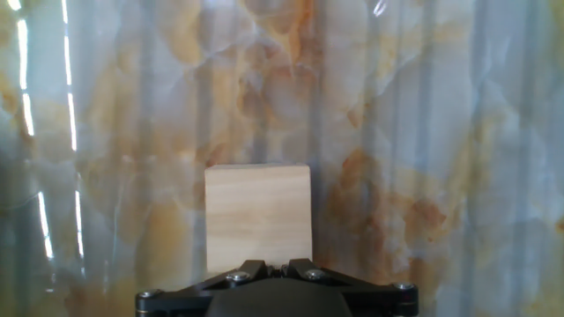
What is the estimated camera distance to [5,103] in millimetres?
268

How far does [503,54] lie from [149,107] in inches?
10.22

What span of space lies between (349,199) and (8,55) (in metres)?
0.254

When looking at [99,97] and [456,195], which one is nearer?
[99,97]

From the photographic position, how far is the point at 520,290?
302 millimetres

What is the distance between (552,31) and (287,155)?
0.220 metres

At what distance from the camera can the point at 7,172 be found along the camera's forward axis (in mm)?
270

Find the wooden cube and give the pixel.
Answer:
[258,216]

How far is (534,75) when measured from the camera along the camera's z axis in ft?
0.979

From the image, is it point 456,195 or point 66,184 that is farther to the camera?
point 456,195

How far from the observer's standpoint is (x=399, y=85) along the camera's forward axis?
290mm

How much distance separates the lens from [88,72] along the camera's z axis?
27.1cm

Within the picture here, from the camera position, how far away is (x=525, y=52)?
0.975ft

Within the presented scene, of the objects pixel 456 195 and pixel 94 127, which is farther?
pixel 456 195

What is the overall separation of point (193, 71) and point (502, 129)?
0.230 metres

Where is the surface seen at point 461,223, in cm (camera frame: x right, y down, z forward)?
(13.1, 5.1, 29.7)

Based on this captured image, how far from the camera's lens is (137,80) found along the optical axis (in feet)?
0.900

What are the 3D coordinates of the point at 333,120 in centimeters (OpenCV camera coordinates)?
(3.5, -2.5, 28.7)
